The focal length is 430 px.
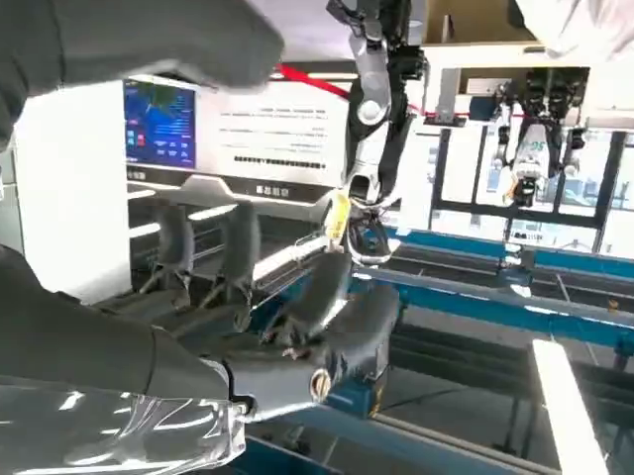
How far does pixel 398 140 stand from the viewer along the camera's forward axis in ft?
4.487

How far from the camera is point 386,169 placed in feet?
4.515

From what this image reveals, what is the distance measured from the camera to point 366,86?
4.161 feet

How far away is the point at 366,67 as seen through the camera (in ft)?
4.126

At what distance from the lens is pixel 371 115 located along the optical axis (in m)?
1.282

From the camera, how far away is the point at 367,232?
152.8cm

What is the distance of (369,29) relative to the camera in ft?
4.001
